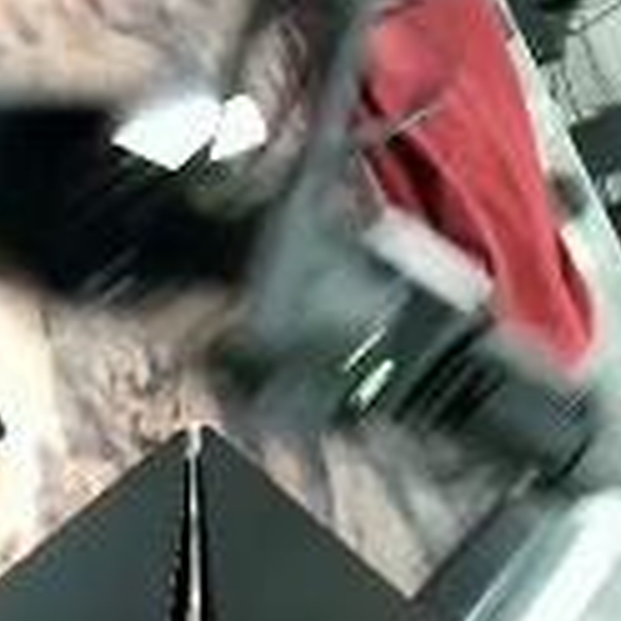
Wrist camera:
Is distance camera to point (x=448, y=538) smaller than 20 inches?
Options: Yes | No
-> No
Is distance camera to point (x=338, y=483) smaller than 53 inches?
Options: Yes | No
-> Yes
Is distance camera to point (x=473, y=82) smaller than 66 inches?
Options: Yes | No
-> Yes
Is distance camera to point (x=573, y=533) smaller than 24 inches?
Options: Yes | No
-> No
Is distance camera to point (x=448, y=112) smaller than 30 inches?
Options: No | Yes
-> No
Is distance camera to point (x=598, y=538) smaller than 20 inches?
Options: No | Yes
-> No
